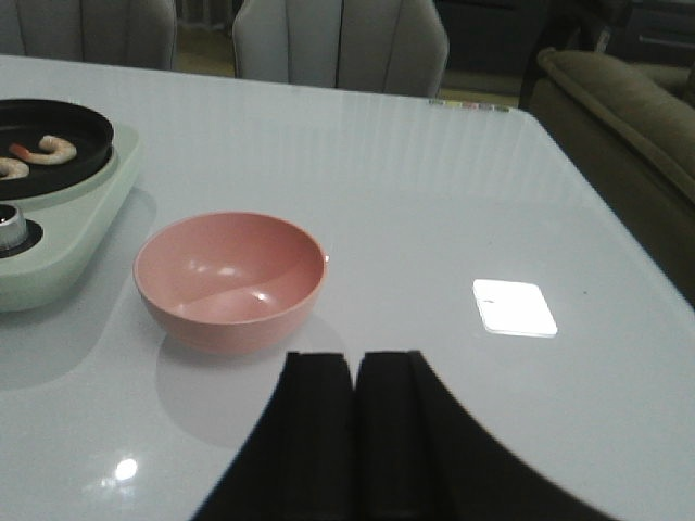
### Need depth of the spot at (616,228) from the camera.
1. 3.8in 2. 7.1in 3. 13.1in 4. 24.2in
4. 24.2in

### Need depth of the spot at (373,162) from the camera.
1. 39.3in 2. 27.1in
2. 27.1in

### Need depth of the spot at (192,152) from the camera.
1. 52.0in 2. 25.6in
2. 25.6in

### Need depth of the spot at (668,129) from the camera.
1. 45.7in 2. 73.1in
1. 45.7in

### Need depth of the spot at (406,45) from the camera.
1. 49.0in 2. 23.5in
1. 49.0in

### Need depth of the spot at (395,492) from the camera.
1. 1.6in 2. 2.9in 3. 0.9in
2. 2.9in

